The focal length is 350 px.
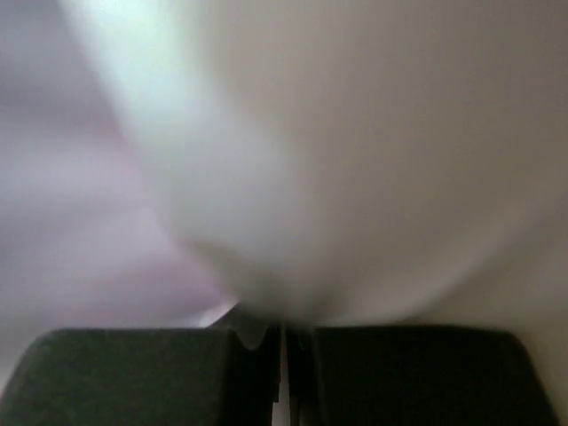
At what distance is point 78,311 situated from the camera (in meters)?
0.253

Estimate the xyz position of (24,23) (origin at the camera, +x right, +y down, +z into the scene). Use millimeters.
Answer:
(-246, -179, 323)

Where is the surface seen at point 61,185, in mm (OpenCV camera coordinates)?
(-182, -24, 277)

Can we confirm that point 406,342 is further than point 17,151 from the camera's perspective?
No

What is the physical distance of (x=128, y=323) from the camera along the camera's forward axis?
237 mm

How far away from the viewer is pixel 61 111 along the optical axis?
289 millimetres

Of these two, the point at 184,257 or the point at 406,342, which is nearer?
the point at 406,342

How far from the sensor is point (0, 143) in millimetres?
311

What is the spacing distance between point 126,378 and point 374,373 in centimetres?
2.2

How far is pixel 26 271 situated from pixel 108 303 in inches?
3.57

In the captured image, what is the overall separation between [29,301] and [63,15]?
0.246 meters

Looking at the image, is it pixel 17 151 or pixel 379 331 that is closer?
pixel 379 331

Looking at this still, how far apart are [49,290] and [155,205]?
11.5 centimetres

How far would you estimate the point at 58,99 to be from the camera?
292mm

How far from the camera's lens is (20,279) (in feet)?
0.912

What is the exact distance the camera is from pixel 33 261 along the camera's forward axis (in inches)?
10.86

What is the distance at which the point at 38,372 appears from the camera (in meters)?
0.031
